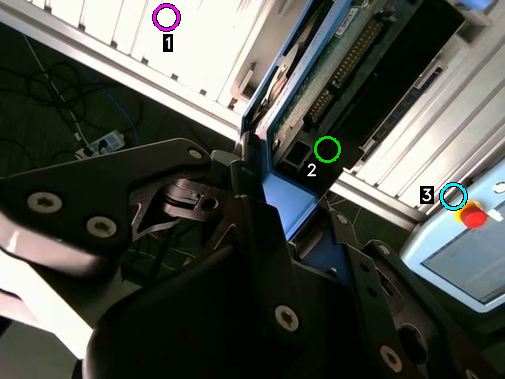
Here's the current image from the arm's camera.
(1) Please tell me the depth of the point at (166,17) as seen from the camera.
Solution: 14.0 in
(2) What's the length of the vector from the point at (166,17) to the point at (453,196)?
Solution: 17.8 in
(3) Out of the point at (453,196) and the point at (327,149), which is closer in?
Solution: The point at (327,149)
